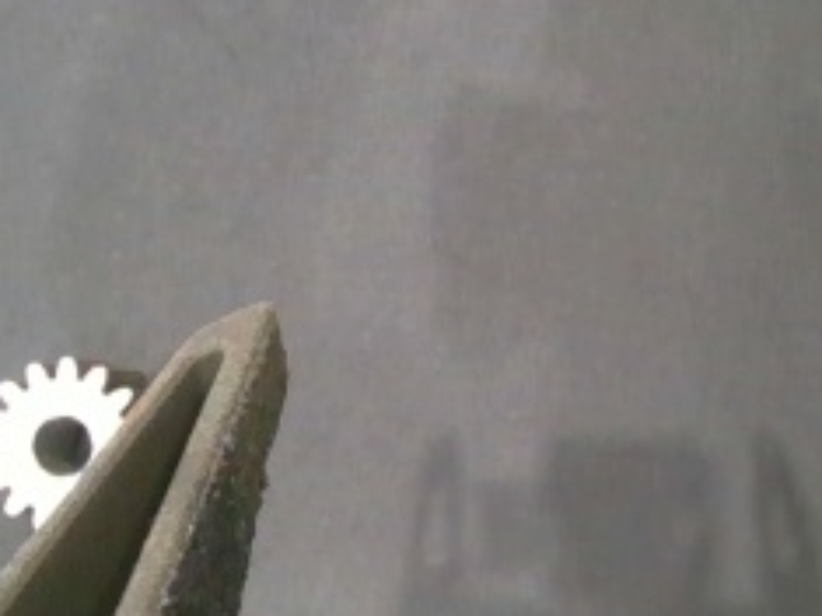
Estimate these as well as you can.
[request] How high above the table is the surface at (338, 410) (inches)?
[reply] Around 0.0 inches
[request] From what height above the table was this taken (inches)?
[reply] Around 11.5 inches
